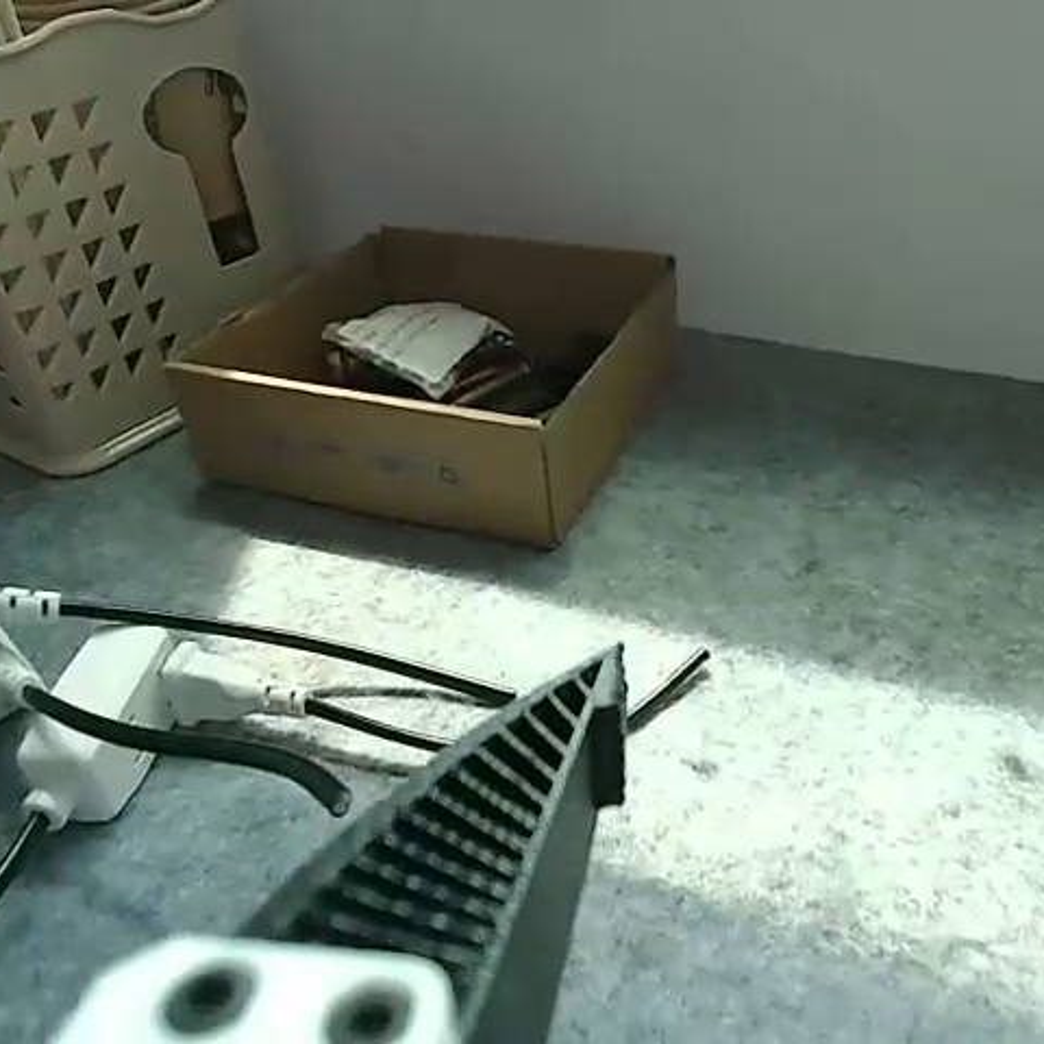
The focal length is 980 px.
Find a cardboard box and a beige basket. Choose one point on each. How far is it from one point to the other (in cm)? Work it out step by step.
Cardboard box: pixel (275, 429), depth ~ 35.4 cm
Beige basket: pixel (101, 270), depth ~ 37.6 cm
Gap in the image plane ~ 9.8 cm
Depth gap = 37.6 - 35.4 = 2.2 cm
Straight-line distance = sqrt(gap in the image plane**2 + depth gap**2) = sqrt(9.8**2 + 2.2**2) = 10.0 cm
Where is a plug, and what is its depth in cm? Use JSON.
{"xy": [83, 781], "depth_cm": 24.7}
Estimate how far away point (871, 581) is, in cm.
32.7
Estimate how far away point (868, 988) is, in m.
0.215
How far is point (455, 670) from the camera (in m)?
0.296
